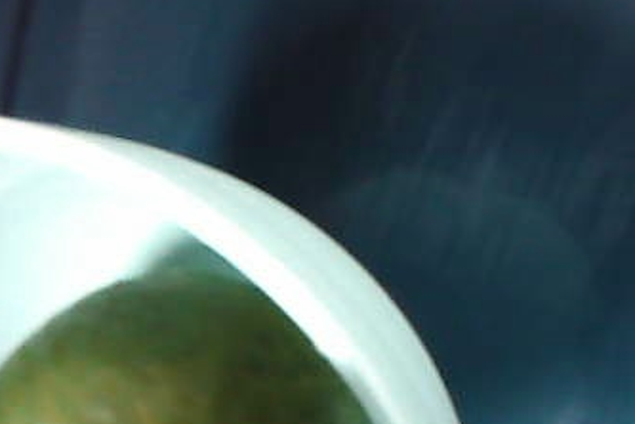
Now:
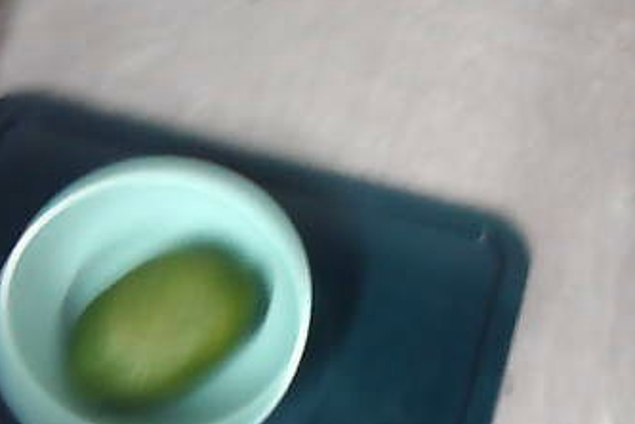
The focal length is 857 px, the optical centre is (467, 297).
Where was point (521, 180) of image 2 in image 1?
out of view
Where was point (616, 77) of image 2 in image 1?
out of view
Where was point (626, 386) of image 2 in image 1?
out of view
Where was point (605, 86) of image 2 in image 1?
out of view
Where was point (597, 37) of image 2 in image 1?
out of view
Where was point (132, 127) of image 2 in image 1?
out of view
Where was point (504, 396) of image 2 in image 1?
out of view
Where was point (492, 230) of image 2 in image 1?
out of view
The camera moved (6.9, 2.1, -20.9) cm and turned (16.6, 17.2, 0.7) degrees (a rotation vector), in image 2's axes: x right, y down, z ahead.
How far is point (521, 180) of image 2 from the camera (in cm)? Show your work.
Same point in image 1: out of view, so can't triangulate
Depth by eye ≈ 43.6 cm
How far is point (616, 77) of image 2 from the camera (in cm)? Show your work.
Same point in image 1: out of view, so can't triangulate
Depth by eye ≈ 45.2 cm
